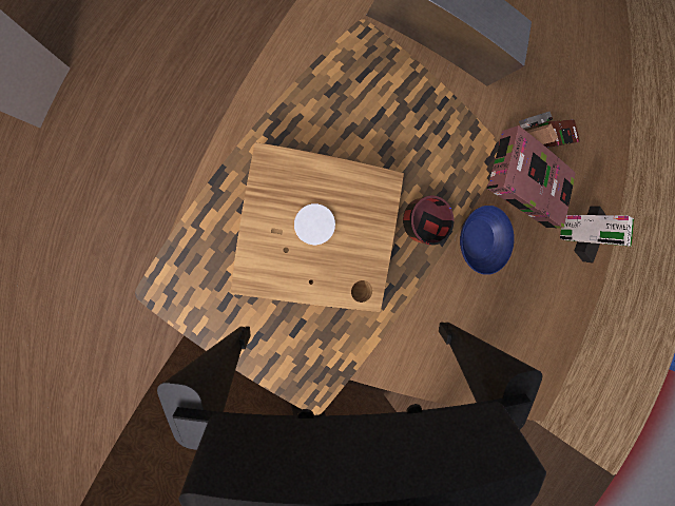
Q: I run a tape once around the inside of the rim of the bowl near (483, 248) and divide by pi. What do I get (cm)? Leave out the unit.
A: 11
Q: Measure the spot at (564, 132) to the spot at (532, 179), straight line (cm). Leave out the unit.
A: 16
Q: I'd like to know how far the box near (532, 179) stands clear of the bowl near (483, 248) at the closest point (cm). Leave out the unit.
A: 3
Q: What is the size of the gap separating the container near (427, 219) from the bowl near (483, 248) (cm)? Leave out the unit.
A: 2
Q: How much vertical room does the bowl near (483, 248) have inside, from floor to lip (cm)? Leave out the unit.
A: 3
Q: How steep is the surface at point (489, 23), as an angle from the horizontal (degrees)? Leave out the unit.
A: 0
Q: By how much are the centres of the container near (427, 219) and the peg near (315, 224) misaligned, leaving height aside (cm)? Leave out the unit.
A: 17
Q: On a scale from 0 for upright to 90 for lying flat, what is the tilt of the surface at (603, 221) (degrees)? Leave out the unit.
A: 0
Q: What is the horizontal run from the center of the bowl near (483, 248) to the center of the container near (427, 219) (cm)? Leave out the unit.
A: 11
